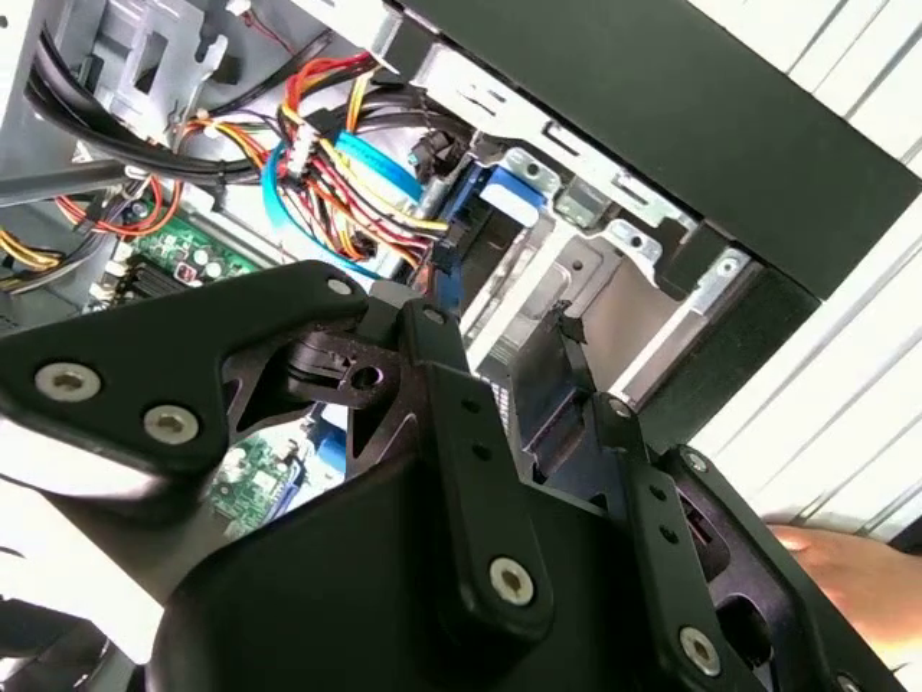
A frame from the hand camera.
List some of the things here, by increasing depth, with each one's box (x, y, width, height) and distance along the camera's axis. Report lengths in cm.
black cable: [35, 29, 96, 111]; 19.0 cm
black cable: [336, 86, 126, 37]; 23.7 cm
black cable: [356, 110, 117, 30]; 24.0 cm
black cable: [26, 71, 232, 114]; 24.8 cm
black cable: [209, 29, 127, 88]; 28.8 cm
green circuit board: [133, 218, 125, 67]; 32.8 cm
green circuit board: [209, 435, 82, 103]; 38.7 cm

